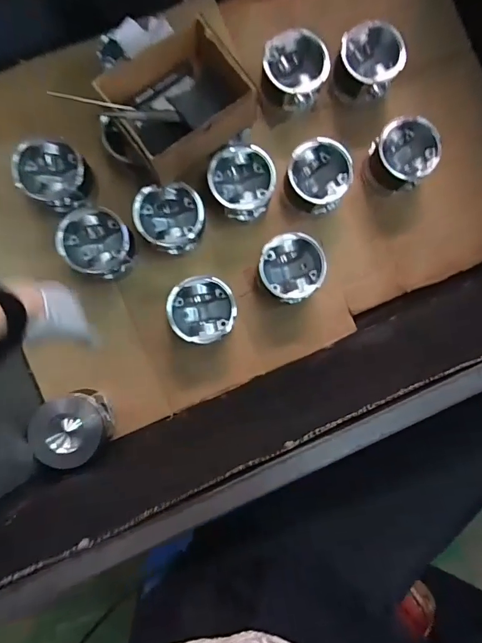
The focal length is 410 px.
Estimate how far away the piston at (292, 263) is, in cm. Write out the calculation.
Opposite edges: (292, 232), (292, 303)
Physical span: about 12.8 cm
Span in the image = 303 - 232 = 71 px
Depth = focal length * physical span / span in the image = 410 * 12.8 / 71 = 73.9 cm
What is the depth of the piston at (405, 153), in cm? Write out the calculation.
Opposite edges: (404, 116), (404, 188)
Physical span: about 13.2 cm
Span in the image = 188 - 116 = 72 px
Depth = focal length * physical span / span in the image = 410 * 13.2 / 72 = 75.2 cm
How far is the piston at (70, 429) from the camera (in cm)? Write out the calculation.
Opposite edges: (27, 428), (114, 428)
Physical span: about 14.9 cm
Span in the image = 114 - 27 = 87 px
Depth = focal length * physical span / span in the image = 410 * 14.9 / 87 = 70.2 cm
